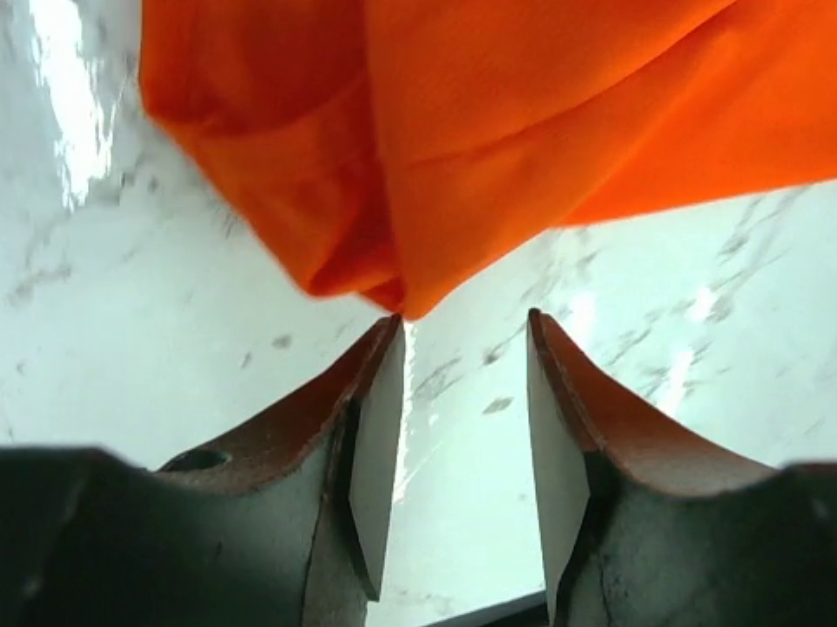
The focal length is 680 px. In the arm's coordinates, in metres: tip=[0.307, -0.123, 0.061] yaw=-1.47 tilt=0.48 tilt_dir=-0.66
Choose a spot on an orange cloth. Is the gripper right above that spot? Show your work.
Orange cloth: pixel (434, 45)
Going straight down, the gripper lands at: (438, 288)
Offset right in the image ≈ 0.003 m
Offset up in the image ≈ 0.056 m
Image right, in the arm's axes = (cos(yaw), sin(yaw)) = (cos(-1.47), sin(-1.47)) = (0.101, -0.995)
Image up, in the arm's axes = (-sin(yaw), cos(yaw)) = (0.995, 0.101)
Move = offset right × image right + offset up × image up = 0.003 × (0.101, -0.995) + 0.056 × (0.995, 0.101) = (0.056, 0.003) m
Target = tip + move = (0.307, -0.123) + (0.056, 0.003) = (0.363, -0.120) m
Length of the move = √(0.056² + 0.003²) = 0.056 m
Lined up (within 0.02 m)? 0.056 ≥ 0.02, so no
